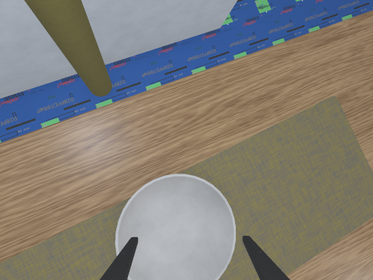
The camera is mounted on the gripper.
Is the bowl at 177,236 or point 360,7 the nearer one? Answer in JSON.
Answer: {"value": "bowl at 177,236"}
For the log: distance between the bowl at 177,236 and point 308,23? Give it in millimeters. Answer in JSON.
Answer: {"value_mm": 1267}
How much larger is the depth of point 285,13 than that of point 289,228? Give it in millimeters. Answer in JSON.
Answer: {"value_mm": 800}
